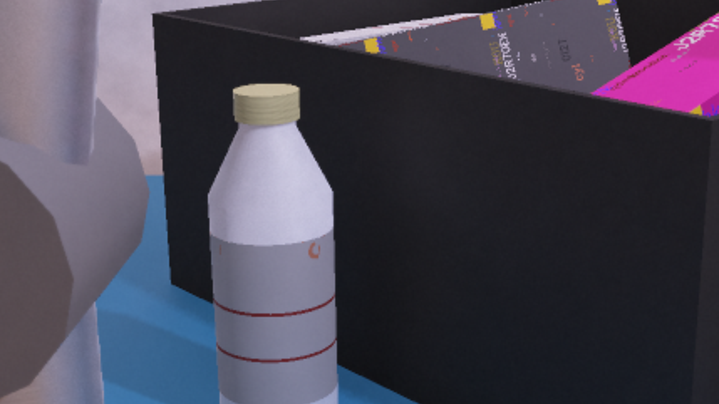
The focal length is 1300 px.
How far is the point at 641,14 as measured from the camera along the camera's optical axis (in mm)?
865

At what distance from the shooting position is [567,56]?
740 mm

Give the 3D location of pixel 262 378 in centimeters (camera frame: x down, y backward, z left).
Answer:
(8.2, -60.4, 4.5)

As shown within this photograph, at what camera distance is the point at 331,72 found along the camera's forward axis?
651 millimetres

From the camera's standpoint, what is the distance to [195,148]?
0.77 m

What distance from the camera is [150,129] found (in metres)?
1.27

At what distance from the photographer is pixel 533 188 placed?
1.818ft

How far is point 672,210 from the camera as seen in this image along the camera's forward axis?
1.633 ft

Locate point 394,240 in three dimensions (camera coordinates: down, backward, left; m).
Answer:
(0.019, -0.636, -0.017)

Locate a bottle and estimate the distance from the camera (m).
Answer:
[274, 272], 0.589 m

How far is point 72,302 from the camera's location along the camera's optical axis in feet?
1.15
